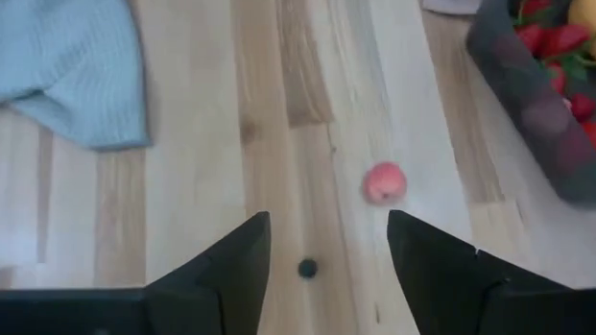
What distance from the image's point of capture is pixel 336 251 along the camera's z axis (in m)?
0.244

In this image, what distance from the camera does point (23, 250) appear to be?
269mm

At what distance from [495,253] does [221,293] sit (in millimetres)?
242

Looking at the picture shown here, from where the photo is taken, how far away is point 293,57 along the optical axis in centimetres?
28.5

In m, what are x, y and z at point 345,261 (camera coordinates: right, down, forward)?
(0.037, 0.073, 0.242)

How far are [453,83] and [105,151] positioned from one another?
31.3 cm

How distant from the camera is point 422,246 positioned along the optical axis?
0.262 feet

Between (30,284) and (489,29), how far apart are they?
16.71 inches

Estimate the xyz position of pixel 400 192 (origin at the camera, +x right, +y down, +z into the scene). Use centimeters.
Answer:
(7.8, 1.9, 23.5)

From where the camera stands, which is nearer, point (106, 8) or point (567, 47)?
point (567, 47)

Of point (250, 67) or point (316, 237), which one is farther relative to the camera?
point (250, 67)

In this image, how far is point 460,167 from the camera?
0.816 ft

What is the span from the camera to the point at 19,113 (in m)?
0.300

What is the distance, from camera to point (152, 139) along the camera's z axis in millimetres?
281

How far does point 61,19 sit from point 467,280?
1.294 ft

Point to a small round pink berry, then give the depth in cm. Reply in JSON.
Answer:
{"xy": [385, 182], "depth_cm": 23.1}

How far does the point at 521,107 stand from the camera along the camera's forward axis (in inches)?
9.31

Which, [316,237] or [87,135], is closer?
[316,237]

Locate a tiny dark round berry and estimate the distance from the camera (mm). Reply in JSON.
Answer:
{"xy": [307, 269], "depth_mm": 238}
